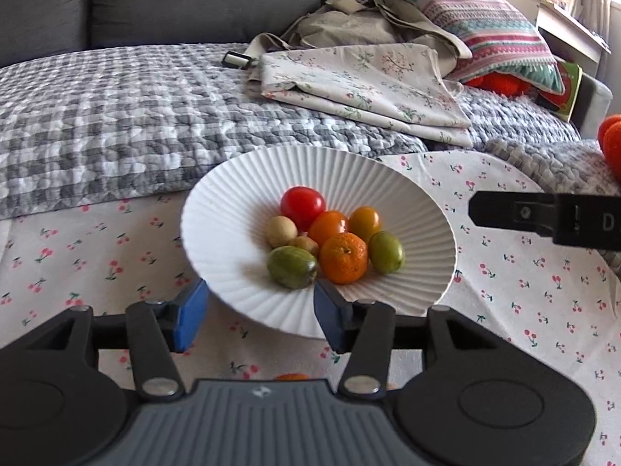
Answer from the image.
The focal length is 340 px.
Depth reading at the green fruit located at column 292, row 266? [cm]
23
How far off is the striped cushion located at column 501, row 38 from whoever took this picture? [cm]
49
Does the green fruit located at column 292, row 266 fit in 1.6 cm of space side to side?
No
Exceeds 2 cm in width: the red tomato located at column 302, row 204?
Yes
